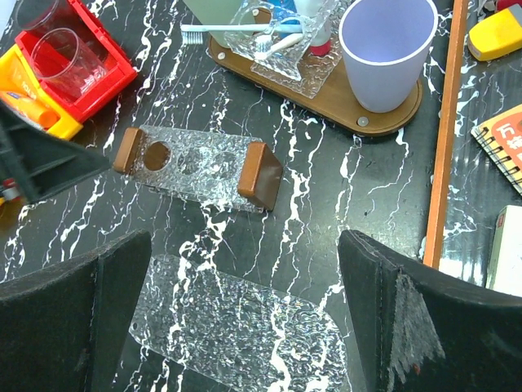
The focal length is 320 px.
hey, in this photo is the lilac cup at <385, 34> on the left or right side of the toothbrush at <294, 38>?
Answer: Right.
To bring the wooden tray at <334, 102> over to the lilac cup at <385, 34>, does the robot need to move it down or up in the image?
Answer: Up.
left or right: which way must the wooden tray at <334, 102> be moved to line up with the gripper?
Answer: Left.
